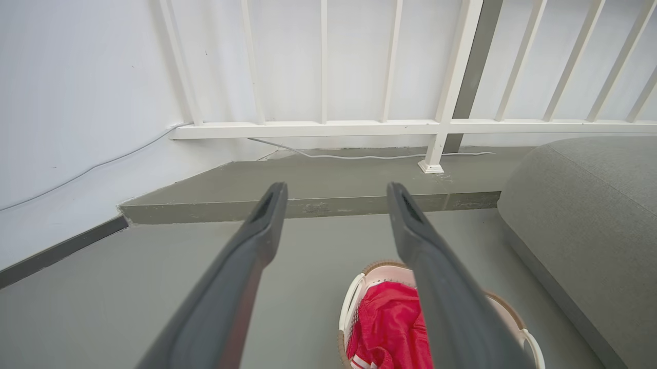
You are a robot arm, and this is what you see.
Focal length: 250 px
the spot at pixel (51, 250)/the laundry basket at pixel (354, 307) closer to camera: the laundry basket at pixel (354, 307)
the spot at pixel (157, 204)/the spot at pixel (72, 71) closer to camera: the spot at pixel (72, 71)
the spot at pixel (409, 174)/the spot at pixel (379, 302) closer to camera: the spot at pixel (379, 302)
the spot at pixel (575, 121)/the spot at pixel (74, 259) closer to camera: the spot at pixel (74, 259)
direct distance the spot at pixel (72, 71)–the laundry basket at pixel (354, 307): 78.6 cm
